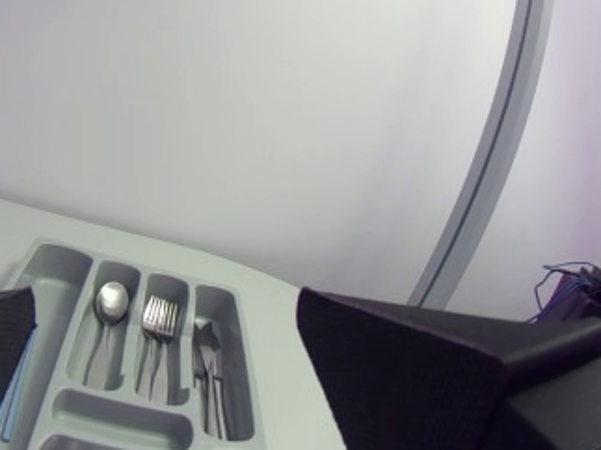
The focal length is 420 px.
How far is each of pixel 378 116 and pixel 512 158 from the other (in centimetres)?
28.7

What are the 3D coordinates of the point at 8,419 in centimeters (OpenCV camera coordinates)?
(-23.8, 18.2, 27.8)

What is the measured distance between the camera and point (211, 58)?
0.667 meters

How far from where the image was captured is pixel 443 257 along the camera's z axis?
0.721 meters

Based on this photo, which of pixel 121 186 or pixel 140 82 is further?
pixel 121 186

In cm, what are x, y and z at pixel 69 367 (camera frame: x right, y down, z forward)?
(-20.8, 14.1, 34.2)

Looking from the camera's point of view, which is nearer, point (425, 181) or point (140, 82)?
point (140, 82)

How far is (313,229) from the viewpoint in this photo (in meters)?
0.872

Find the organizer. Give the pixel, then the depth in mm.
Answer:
(129,423), 335 mm

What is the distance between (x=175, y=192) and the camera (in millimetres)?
743

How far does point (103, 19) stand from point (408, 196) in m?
0.704

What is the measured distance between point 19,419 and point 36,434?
5.7 cm

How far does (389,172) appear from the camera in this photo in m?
0.877

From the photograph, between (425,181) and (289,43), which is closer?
(289,43)

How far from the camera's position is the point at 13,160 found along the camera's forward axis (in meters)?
0.616

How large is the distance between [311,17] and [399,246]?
53.1cm

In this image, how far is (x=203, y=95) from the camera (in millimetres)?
690

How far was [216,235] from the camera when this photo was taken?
806mm
